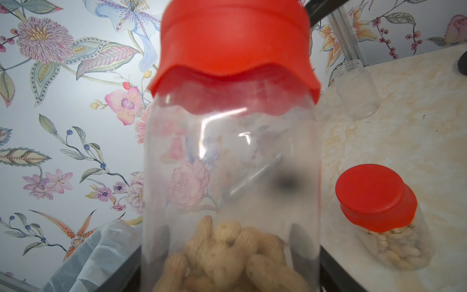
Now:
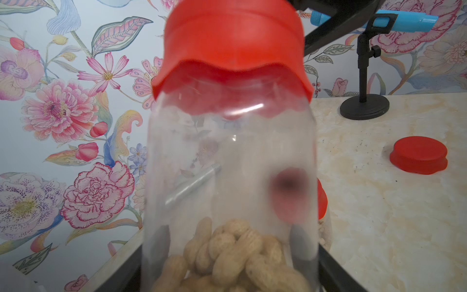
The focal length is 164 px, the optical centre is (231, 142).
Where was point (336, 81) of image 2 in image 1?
[451, 22]
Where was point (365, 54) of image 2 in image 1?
out of view
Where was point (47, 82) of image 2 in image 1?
[144, 107]
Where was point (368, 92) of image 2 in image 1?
out of view
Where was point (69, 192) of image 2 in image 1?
[170, 183]
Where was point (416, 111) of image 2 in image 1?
out of view
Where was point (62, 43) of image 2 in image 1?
[149, 76]
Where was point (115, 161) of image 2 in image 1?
[194, 158]
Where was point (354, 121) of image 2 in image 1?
out of view
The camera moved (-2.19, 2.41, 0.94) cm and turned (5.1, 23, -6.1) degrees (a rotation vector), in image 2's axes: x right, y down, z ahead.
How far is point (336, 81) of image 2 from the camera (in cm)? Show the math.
Same point in image 1: (451, 22)
Lens distortion: small, but non-square pixels can throw off triangulation
Estimated depth ≈ 62.3 cm
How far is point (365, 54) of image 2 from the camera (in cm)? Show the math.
Same point in image 1: out of view, so can't triangulate
Estimated depth ≈ 40.3 cm
